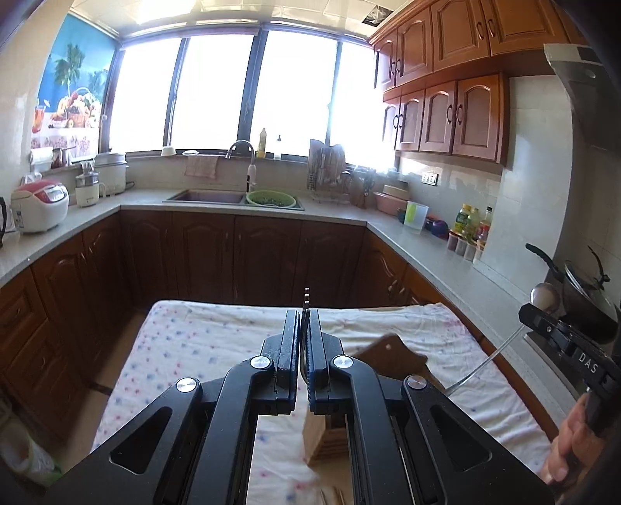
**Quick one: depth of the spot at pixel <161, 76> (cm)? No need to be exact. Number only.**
133

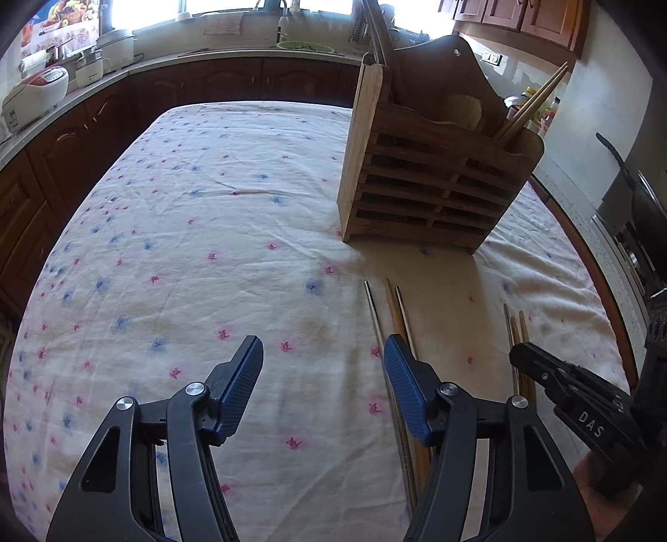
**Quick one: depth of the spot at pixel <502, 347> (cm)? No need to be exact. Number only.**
17

